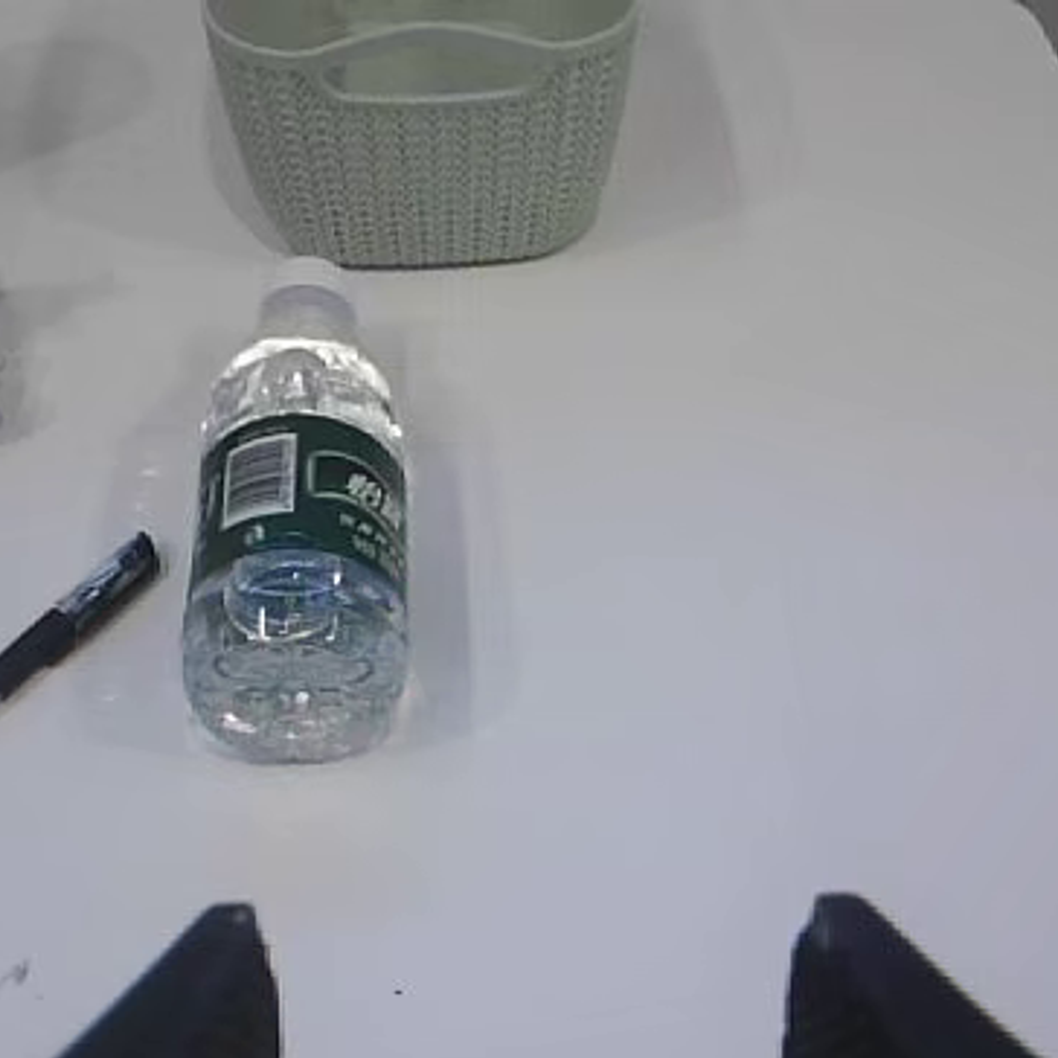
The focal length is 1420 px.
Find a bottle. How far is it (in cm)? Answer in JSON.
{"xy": [295, 623], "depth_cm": 36.7}
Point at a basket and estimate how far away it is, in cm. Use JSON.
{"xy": [420, 132], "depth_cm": 48.6}
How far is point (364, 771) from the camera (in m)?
0.402
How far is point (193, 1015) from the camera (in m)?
0.095
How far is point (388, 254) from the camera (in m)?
0.535
